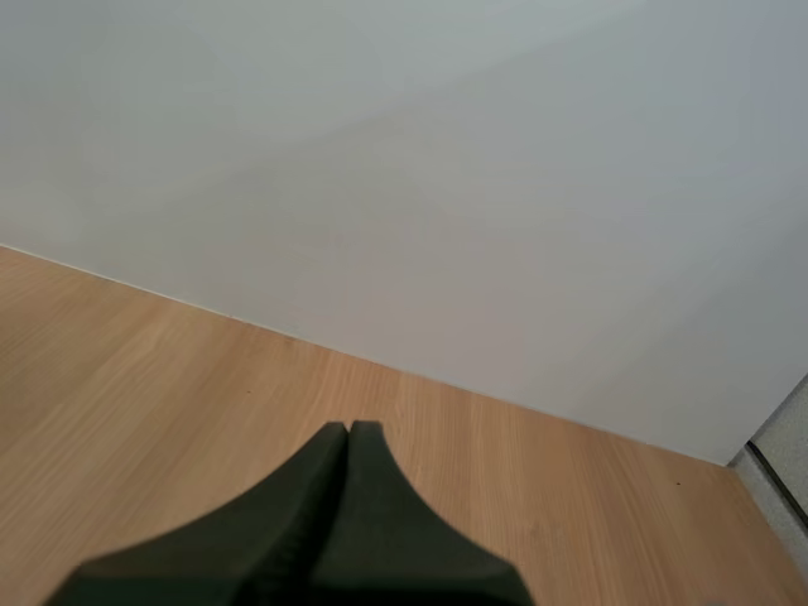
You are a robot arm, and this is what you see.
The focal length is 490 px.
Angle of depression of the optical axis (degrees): 29 deg
